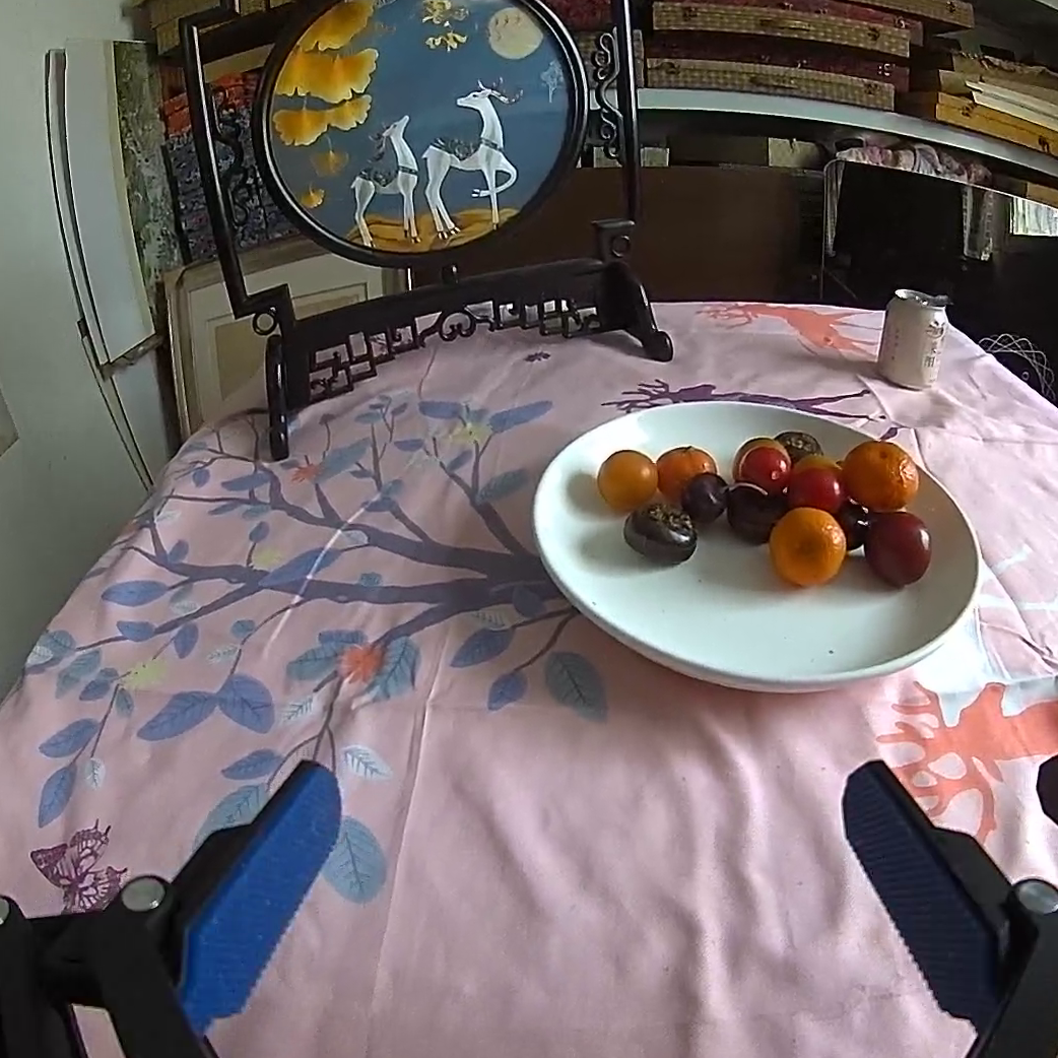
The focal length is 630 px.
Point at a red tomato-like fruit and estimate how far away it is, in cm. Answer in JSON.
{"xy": [811, 484], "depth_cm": 32.8}
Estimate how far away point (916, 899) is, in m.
0.079
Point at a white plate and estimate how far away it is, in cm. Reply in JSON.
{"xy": [716, 617], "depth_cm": 31.1}
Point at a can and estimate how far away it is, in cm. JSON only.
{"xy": [913, 333], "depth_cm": 50.0}
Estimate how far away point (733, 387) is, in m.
0.527
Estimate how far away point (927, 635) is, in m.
0.273
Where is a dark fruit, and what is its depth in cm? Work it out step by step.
Pixel: (659, 531)
Edges: (623, 533), (697, 533)
Size in pixels = 697 - 623 = 74 px
Real size: about 3.9 cm
Distance from the camera = focal length * real size / size in pixels = 630 * 3.9 / 74 = 33.2 cm
